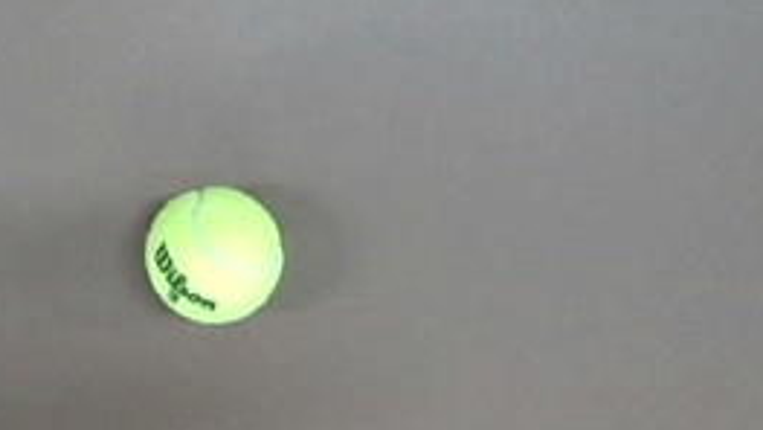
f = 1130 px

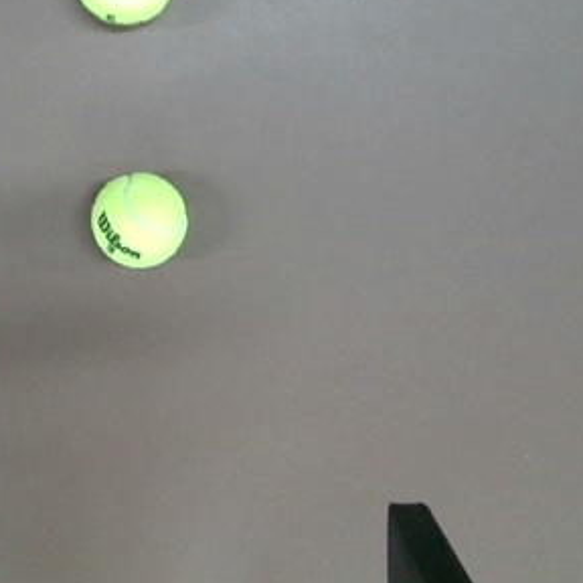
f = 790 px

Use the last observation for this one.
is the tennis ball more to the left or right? Left
